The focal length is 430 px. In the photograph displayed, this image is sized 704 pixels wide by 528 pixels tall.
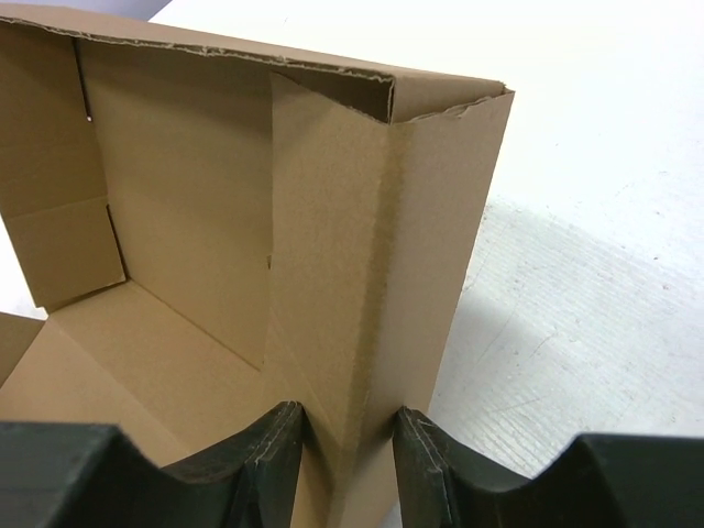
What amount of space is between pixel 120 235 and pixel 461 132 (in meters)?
0.28

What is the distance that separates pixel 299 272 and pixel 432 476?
61 millimetres

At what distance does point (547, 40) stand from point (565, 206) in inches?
5.33

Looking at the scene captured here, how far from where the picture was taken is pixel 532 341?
0.21 meters

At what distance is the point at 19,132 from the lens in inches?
9.69

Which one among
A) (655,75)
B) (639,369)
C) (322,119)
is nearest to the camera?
(322,119)

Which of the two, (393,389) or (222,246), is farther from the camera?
(222,246)

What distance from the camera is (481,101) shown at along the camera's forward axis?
104mm

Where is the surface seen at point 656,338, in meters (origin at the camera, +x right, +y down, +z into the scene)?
(0.142, 0.035, 0.199)

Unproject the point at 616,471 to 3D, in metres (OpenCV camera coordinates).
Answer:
(0.021, 0.016, 0.034)

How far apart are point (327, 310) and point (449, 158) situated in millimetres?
48

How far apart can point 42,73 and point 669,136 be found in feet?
1.16

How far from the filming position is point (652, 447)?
3.5cm

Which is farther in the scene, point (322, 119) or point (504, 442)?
point (504, 442)

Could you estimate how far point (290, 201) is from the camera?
0.11 metres

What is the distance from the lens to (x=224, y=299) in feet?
0.82

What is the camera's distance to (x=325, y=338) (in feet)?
0.38

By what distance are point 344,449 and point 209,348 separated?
6.49 inches

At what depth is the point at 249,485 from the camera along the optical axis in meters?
0.07

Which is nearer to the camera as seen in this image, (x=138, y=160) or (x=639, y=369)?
(x=639, y=369)

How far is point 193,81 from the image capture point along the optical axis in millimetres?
185

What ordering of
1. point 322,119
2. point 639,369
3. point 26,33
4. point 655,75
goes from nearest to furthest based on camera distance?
point 322,119
point 639,369
point 26,33
point 655,75

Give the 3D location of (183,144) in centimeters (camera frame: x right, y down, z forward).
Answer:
(-8.1, -5.8, 21.1)
